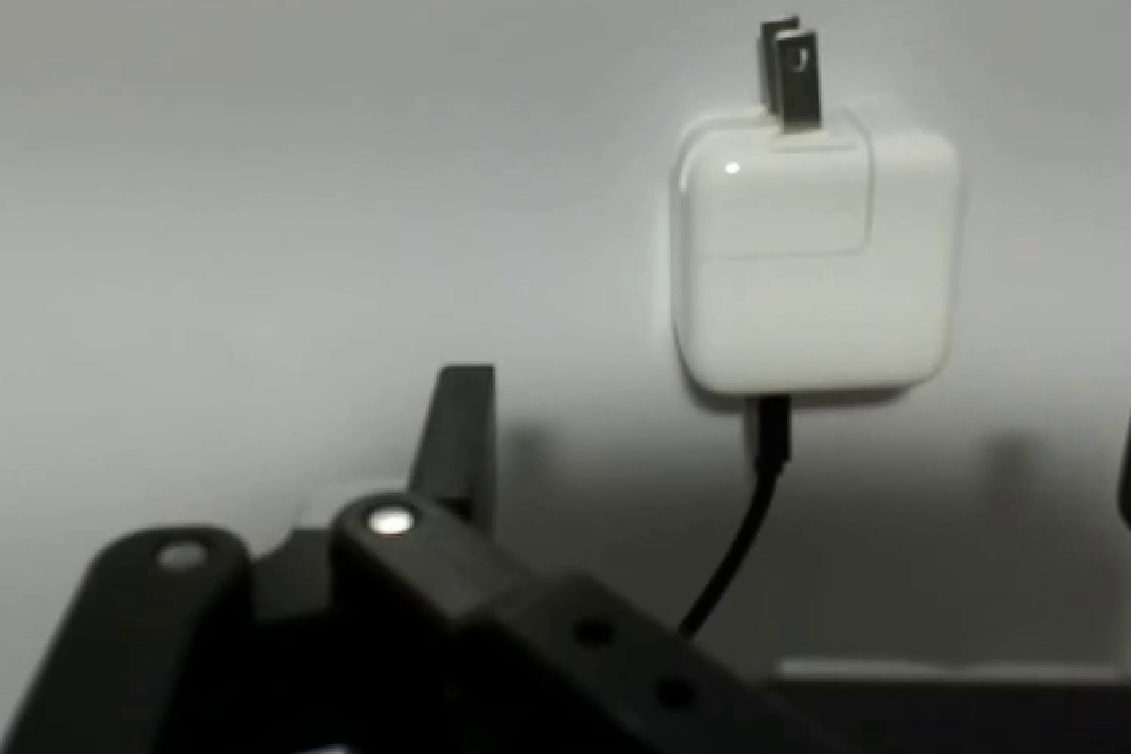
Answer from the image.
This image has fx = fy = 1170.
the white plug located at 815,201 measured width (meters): 0.05
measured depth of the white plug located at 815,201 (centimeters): 20
